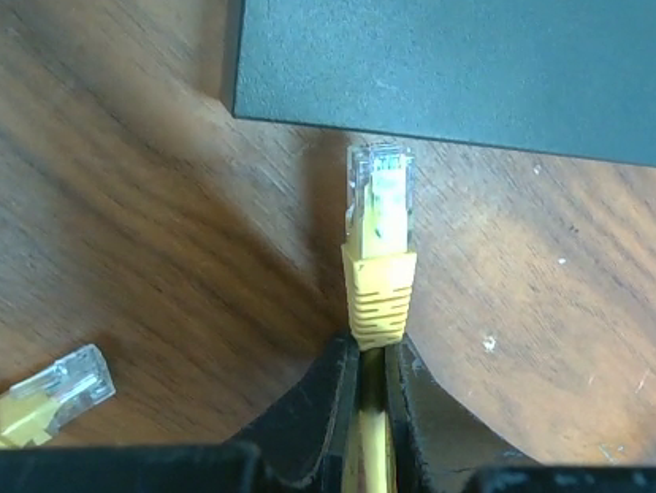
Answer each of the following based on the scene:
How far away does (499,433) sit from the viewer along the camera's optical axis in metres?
0.17

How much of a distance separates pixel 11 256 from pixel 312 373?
65mm

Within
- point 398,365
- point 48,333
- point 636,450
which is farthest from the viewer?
point 636,450

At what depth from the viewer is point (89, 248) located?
0.13 m

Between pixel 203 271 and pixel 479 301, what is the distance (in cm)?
6.9

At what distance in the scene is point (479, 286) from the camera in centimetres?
15.6

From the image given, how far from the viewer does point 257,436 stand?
8.3 centimetres

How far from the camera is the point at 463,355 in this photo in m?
0.16

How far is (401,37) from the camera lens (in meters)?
0.10

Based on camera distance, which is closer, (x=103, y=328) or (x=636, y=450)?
(x=103, y=328)

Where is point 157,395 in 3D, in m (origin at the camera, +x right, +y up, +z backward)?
(-0.039, -0.034, -0.145)

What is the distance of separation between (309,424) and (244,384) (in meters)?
0.07

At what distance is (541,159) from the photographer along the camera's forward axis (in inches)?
5.80

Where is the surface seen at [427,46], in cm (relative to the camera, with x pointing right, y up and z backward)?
(1.7, 3.4, -10.7)

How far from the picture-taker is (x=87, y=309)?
0.13 m

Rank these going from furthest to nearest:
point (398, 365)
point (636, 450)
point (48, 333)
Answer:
1. point (636, 450)
2. point (48, 333)
3. point (398, 365)

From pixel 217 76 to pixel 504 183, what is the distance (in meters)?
0.07

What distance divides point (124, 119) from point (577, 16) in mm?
87

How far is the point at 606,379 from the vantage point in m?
0.18

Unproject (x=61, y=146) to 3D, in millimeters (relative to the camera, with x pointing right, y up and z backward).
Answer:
(-50, 19, -122)

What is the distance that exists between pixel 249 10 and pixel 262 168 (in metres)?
0.04

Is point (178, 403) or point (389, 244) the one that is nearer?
point (389, 244)

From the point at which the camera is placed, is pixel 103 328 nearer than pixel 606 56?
No
